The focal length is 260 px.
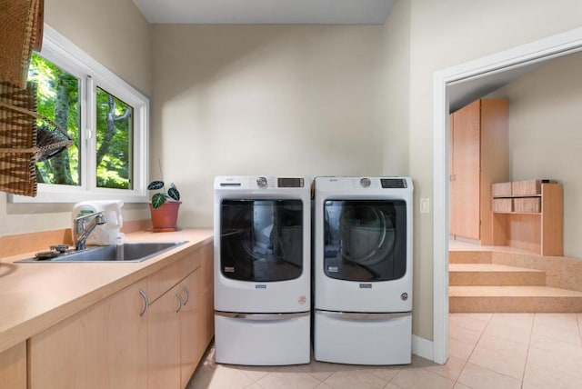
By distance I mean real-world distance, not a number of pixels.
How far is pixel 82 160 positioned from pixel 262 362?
1.82m

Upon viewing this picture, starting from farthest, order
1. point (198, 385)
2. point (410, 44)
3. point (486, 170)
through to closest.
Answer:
point (486, 170) > point (410, 44) > point (198, 385)

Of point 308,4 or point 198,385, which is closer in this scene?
point 198,385

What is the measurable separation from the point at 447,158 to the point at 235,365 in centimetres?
207

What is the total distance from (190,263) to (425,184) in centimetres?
169

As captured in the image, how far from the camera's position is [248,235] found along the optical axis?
5.86 ft

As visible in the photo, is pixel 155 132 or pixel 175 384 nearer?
pixel 175 384

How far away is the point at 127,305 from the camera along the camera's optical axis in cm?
93

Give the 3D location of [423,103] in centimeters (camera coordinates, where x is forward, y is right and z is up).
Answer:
(194, 98, 68)

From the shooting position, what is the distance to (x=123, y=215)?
205 centimetres

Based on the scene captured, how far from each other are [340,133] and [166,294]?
6.52 feet

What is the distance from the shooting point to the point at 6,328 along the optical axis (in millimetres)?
516

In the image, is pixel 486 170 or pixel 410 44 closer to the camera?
pixel 410 44

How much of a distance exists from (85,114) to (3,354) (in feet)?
5.66

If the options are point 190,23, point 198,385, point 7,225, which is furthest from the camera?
point 190,23

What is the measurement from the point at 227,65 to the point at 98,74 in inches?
42.6

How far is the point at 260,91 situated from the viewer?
8.21ft

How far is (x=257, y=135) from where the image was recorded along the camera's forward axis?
251 centimetres

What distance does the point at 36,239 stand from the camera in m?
1.33

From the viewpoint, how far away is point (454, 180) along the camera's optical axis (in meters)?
4.05

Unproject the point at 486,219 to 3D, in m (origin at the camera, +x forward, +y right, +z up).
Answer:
(3.64, 2.73, -0.35)

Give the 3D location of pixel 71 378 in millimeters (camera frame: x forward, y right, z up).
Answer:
(694, -585, -490)

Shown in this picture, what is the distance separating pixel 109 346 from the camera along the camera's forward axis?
0.84m
